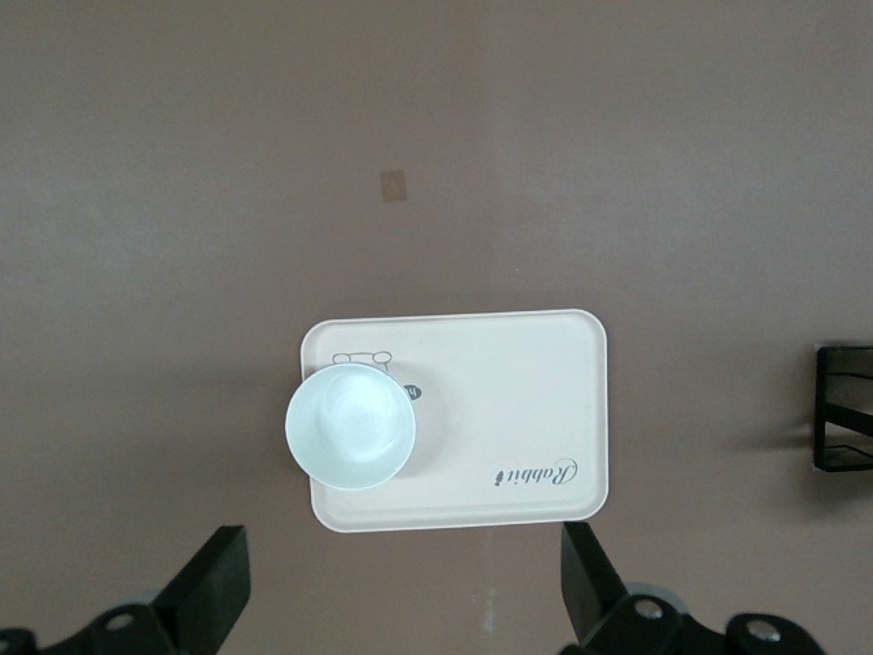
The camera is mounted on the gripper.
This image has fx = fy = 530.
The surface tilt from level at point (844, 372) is 2°.
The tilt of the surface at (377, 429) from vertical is 85°.
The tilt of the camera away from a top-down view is 5°.
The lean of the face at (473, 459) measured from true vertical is 90°.
